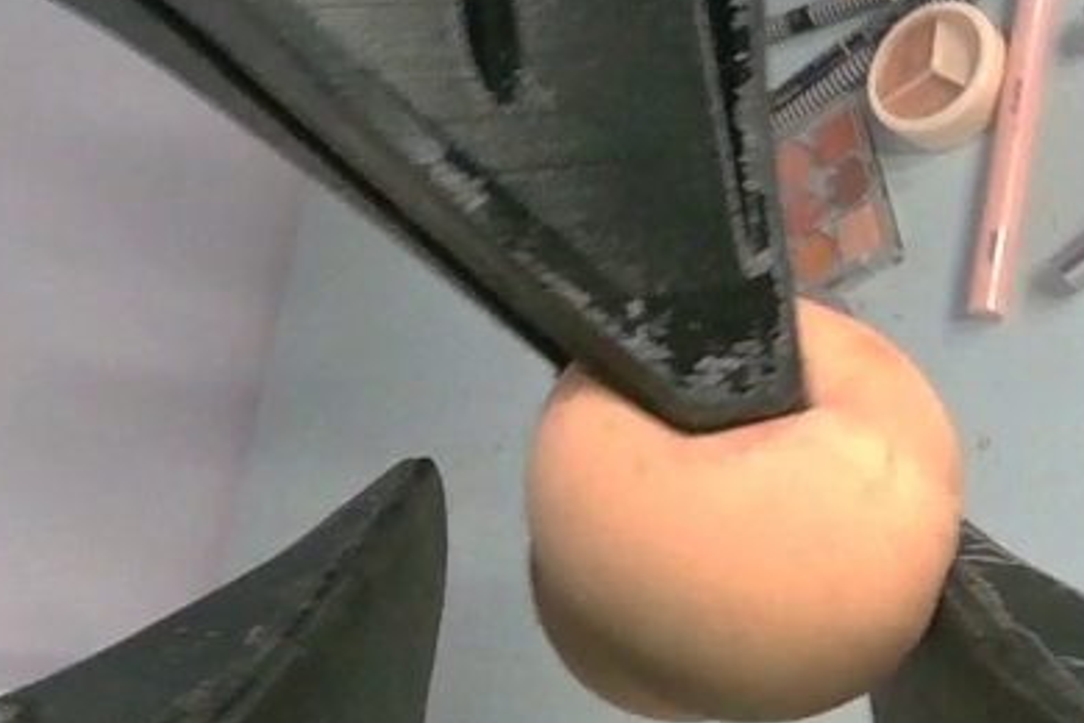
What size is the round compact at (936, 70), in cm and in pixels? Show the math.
Actual size ≈ 5.3 cm
Endpoints: (917, 146), (954, 0)
Size in the image = √((954 − 917)² + (146 − 0)²) = 151 px
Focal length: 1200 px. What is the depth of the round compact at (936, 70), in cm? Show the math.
Distance = focal length × actual size ÷ size in the image = 1200 × 5.3 ÷ 151 = 42.1 cm
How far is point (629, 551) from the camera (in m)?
0.096
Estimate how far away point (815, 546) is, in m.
0.094
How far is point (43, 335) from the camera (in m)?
0.605
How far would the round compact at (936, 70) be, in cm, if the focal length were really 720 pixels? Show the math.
Distance = focal length × actual size ÷ size in the image = 720 × 5.3 ÷ 151 = 25.3 cm
